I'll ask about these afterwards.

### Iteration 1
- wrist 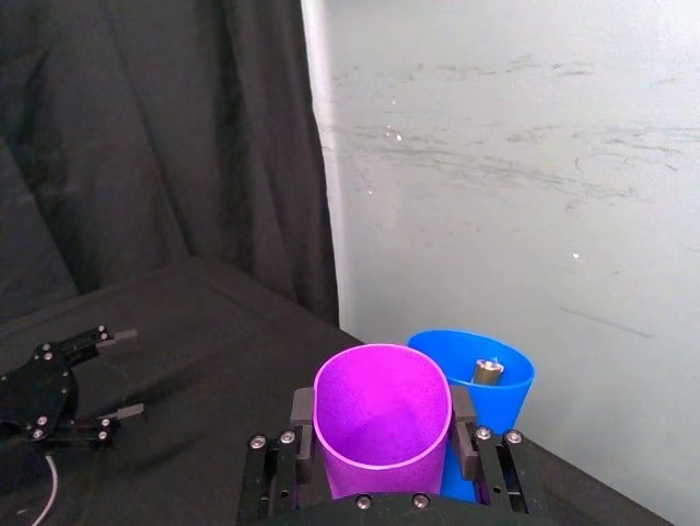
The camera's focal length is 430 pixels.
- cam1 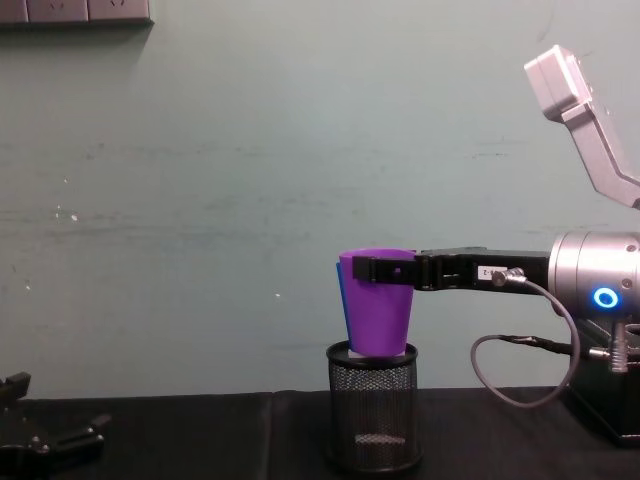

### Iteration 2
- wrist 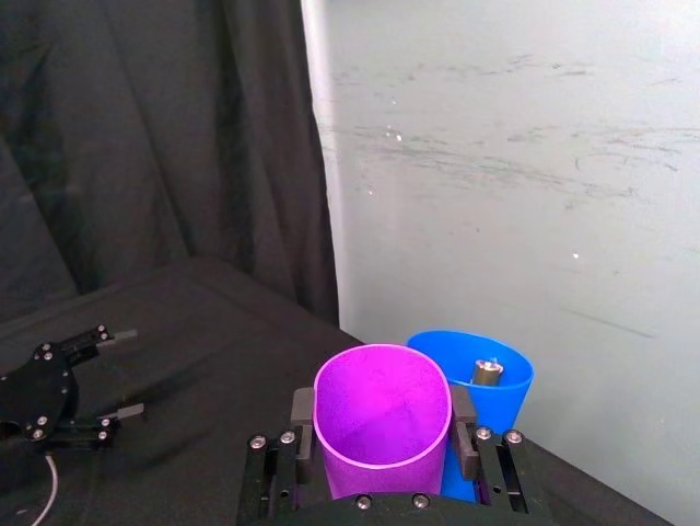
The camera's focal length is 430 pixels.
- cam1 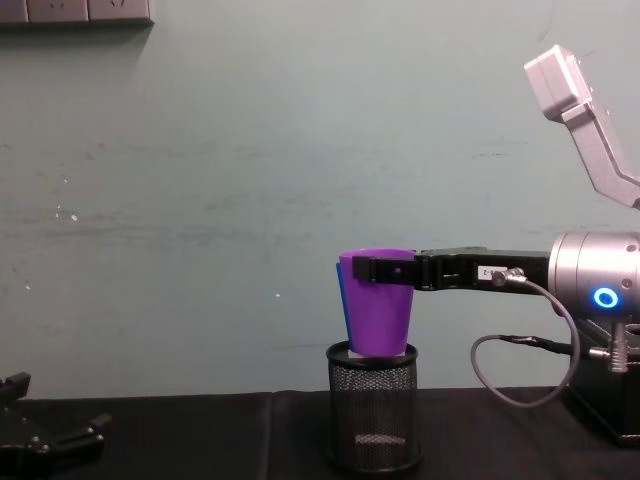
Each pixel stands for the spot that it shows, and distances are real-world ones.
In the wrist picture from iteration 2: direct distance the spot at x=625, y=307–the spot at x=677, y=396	13.2 cm.
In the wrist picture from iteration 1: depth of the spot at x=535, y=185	59.8 cm.
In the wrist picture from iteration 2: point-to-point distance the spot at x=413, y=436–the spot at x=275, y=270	78.7 cm.
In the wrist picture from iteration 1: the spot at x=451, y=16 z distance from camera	60.0 cm.
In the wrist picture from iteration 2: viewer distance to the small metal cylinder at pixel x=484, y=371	28.7 cm.
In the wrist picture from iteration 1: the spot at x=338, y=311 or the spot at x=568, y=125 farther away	The spot at x=338, y=311.
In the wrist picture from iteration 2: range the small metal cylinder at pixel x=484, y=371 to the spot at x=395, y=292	63.1 cm.
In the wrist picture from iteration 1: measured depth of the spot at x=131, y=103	68.8 cm.
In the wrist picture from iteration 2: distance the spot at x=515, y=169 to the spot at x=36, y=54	69.8 cm.
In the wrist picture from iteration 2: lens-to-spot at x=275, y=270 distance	93.9 cm.
